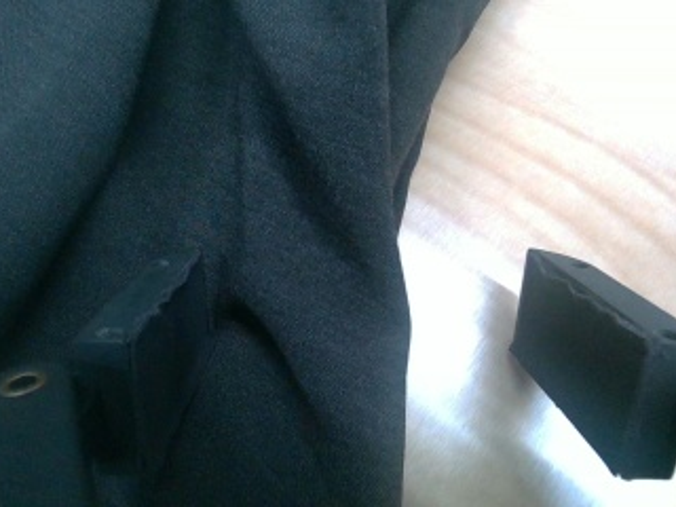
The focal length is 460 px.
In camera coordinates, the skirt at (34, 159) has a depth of 9 cm.
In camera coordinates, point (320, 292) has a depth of 10 cm.
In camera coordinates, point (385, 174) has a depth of 10 cm.
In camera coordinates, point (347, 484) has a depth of 9 cm.
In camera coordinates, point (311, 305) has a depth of 10 cm.
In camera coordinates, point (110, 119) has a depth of 11 cm.
